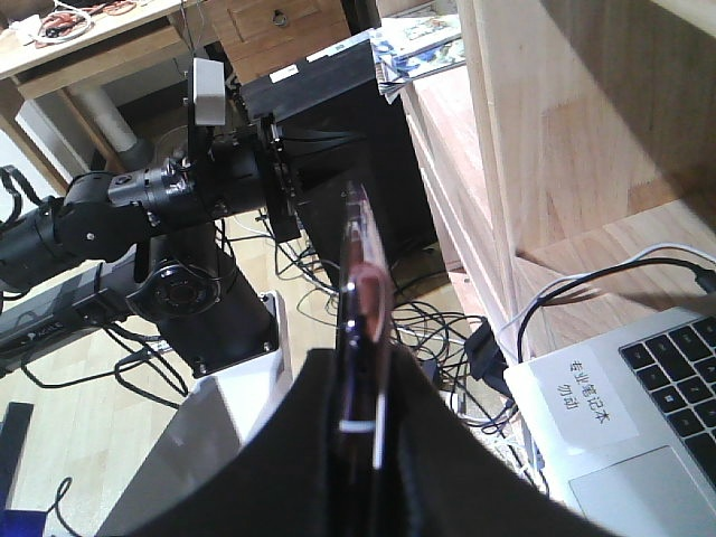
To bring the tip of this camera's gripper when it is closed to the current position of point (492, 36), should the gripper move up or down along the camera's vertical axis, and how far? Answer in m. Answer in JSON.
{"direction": "up", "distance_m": 0.179}

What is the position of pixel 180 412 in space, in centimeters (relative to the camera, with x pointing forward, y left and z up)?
(53.1, 17.0, -15.5)

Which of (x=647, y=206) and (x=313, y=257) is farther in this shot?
(x=313, y=257)

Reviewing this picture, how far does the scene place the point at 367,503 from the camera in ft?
0.29

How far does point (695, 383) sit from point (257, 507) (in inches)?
16.62

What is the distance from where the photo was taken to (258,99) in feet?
4.45

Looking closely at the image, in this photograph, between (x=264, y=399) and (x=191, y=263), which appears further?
(x=264, y=399)

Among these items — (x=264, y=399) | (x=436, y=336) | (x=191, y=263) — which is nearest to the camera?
(x=191, y=263)

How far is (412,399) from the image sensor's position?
0.09 m

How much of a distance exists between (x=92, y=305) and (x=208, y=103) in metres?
0.22

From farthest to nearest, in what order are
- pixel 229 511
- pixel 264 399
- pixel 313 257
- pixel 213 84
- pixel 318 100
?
pixel 313 257 → pixel 318 100 → pixel 264 399 → pixel 213 84 → pixel 229 511

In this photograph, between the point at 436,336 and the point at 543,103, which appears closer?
the point at 543,103

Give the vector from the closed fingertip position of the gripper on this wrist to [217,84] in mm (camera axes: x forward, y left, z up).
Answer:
(276, 100, 149)

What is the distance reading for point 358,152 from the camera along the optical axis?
46.2 cm

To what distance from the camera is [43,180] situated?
7.026 feet

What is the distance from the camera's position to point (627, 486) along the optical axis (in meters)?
0.37

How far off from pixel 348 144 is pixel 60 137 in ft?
7.28

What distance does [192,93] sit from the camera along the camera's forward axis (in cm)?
38.8

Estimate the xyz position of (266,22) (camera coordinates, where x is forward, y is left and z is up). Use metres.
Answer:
(1.783, 0.293, 0.732)

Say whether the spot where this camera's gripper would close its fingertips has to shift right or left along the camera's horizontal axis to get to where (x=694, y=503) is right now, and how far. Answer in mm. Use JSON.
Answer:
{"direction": "right", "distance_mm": 210}

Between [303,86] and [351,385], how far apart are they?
1312 millimetres

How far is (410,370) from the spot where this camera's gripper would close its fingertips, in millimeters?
21

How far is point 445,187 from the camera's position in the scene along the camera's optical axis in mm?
844

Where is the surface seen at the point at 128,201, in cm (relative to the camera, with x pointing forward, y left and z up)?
(42.5, 17.6, 3.7)

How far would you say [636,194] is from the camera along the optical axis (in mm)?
511

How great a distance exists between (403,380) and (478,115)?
39.5 cm

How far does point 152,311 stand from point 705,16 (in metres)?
0.43
